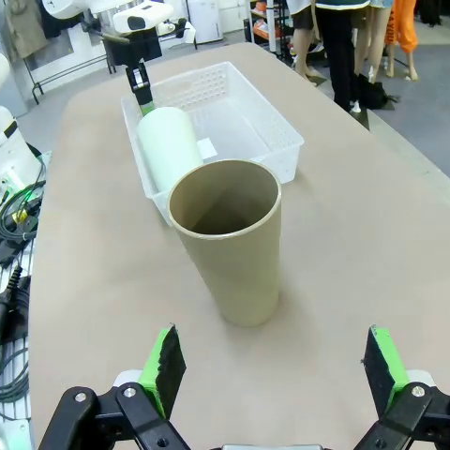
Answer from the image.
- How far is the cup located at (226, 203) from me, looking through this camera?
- 11.8 in
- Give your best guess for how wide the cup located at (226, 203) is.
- 2.9 in
